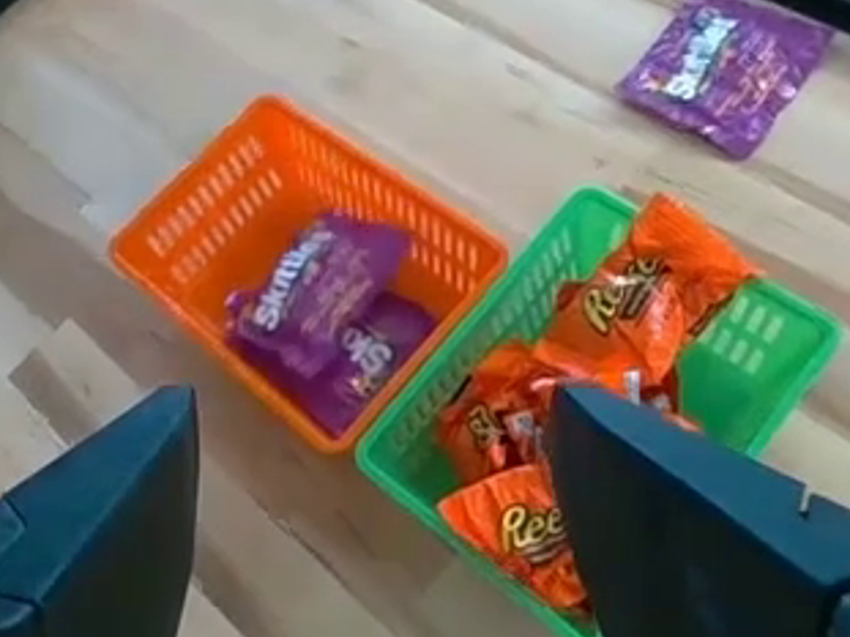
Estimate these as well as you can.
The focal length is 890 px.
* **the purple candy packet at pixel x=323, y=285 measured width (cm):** 4.6
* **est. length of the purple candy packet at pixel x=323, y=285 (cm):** 7.6
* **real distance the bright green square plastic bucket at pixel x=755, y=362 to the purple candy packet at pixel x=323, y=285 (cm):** 18.4
